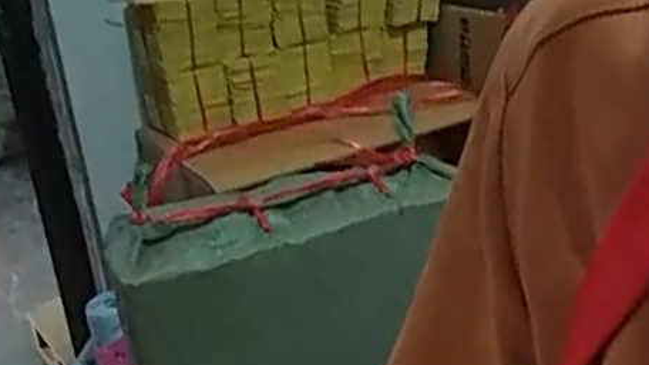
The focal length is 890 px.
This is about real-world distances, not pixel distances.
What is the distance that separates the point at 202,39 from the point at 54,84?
0.539 m

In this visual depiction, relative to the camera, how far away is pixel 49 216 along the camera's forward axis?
7.771ft

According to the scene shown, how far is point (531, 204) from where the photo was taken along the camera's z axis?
24.7 cm

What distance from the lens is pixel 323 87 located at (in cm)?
193.1

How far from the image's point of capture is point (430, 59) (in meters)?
2.040

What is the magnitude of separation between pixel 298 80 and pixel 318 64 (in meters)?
0.057

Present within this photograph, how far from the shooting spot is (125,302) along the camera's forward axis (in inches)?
45.91

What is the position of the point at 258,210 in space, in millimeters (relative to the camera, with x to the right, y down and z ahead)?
(-98, 41, 1313)

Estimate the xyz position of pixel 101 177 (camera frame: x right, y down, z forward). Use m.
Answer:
(-0.605, -0.014, 2.424)

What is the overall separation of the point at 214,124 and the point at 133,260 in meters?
0.669

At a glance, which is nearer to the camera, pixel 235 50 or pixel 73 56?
pixel 235 50

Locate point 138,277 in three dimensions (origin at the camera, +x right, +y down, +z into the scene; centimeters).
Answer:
(-24.1, 12.3, 116.0)

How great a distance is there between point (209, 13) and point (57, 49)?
44.8 centimetres

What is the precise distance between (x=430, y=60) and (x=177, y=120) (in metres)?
0.622

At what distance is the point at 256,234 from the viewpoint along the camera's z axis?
1277 millimetres

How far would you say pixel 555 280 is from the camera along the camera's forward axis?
238 mm

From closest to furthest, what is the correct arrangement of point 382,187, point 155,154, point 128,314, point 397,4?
point 128,314
point 382,187
point 155,154
point 397,4

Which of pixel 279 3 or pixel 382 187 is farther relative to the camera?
pixel 279 3

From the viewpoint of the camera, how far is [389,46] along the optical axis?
1.992m

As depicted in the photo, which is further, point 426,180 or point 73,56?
point 73,56

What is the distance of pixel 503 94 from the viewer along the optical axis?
269 millimetres

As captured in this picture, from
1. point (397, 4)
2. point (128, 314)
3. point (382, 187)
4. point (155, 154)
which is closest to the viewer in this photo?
point (128, 314)

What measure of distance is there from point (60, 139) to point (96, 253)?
36.4cm
